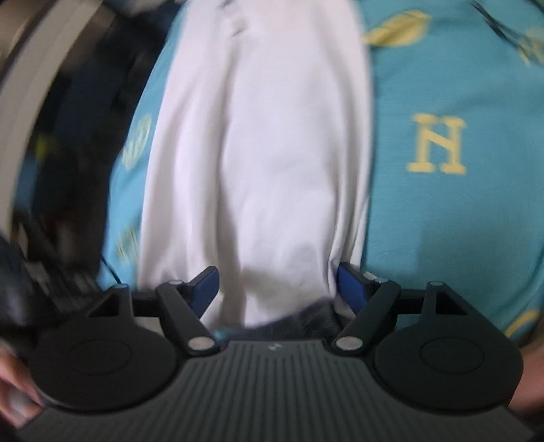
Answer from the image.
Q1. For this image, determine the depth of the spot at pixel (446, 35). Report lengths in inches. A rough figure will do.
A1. ~6in

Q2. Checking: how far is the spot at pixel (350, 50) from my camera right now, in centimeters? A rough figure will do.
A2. ~16cm

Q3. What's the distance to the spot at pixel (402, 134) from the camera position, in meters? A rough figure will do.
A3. ~0.15m

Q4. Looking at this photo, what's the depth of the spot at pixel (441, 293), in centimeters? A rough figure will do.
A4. ~8cm

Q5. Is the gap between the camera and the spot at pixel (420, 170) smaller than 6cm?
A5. no

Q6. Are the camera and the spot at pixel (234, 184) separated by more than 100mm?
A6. yes

